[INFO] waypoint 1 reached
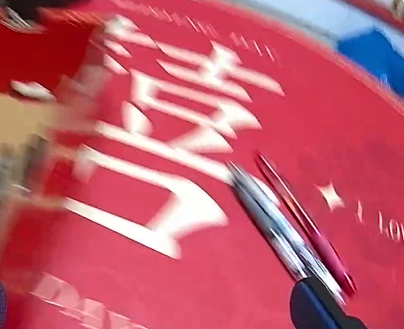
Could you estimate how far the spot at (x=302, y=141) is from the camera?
325 millimetres or so.
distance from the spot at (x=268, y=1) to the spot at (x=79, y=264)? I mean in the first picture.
roughly 1661 millimetres
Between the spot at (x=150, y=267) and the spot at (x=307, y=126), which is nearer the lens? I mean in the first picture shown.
I'd say the spot at (x=150, y=267).
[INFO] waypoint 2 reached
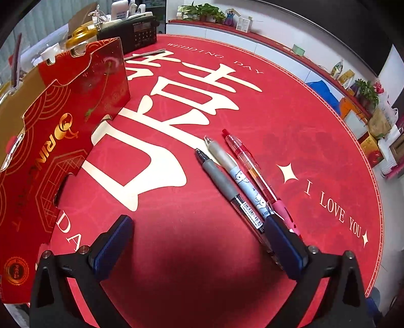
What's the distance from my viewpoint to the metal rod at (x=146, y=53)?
About 264 millimetres.
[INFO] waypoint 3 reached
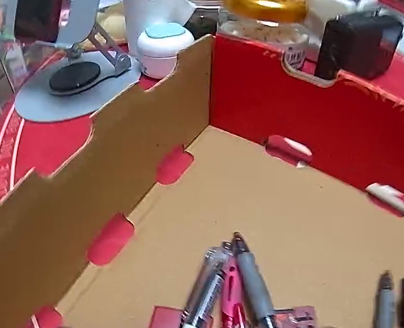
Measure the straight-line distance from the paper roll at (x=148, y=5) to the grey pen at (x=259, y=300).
Estimated: 321 millimetres.
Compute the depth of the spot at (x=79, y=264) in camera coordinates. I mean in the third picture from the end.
Close to 195 millimetres.
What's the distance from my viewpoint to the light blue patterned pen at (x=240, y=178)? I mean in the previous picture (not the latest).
It's about 134 millimetres away.
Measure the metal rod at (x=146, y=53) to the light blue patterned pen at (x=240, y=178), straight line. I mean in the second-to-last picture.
About 325 millimetres.
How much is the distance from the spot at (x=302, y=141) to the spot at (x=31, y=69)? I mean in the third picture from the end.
Around 261 millimetres, point to point.
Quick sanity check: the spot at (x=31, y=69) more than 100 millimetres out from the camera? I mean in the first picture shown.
yes
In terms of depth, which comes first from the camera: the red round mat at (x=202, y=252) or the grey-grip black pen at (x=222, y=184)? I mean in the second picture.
Should be the red round mat.
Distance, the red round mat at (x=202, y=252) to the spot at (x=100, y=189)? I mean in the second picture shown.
My estimate is 104 millimetres.
